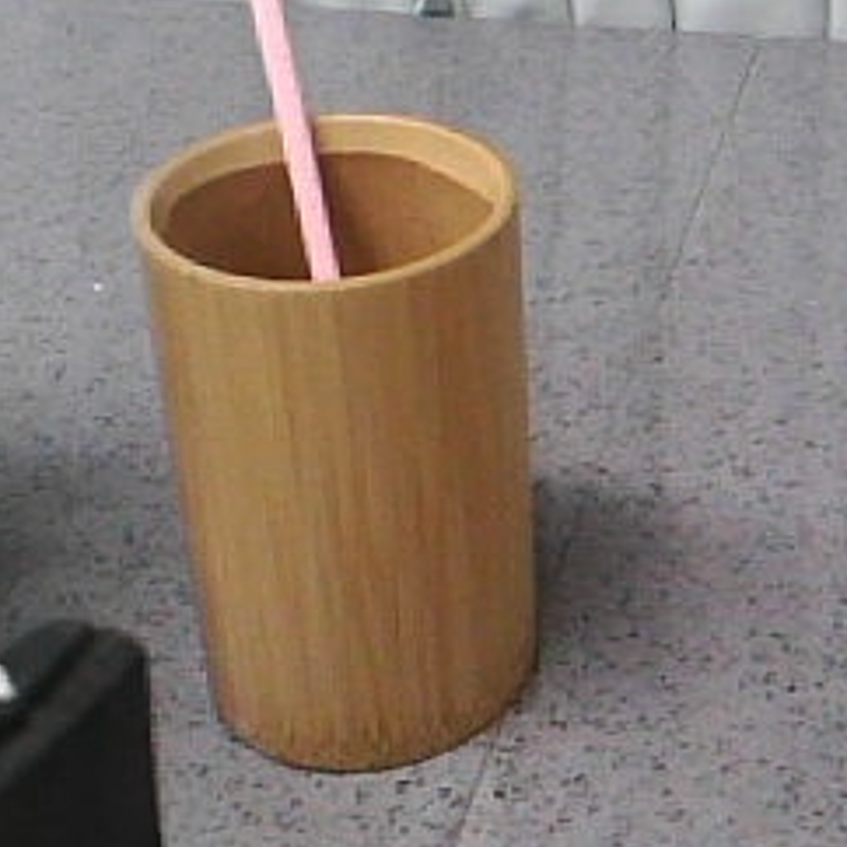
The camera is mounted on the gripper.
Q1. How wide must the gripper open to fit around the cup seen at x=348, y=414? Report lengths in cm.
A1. 7.6 cm

